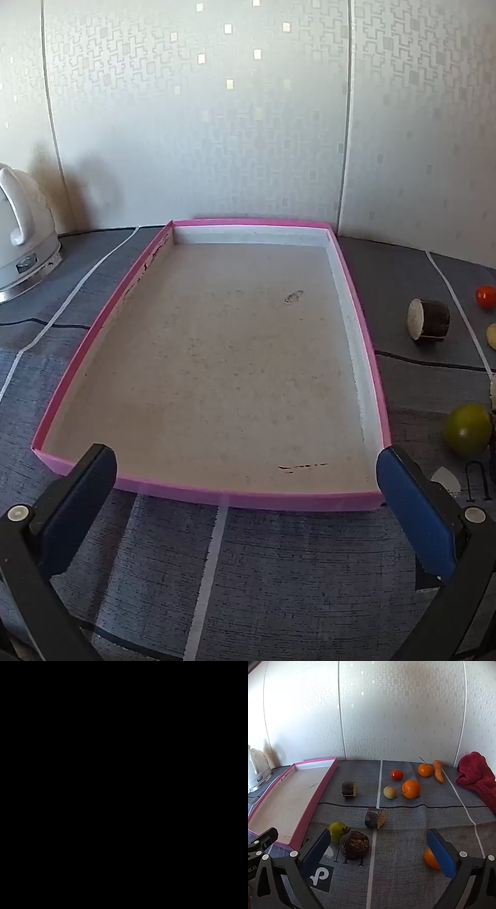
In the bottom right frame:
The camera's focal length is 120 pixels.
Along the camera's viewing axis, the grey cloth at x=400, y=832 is 17.1cm out.
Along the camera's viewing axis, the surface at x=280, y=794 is 27.0cm out.
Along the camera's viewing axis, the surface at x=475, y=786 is 23.6cm out.
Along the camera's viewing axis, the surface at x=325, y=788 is 27.4cm out.
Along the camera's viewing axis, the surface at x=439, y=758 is 35.1cm out.
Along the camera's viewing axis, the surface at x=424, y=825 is 17.3cm out.
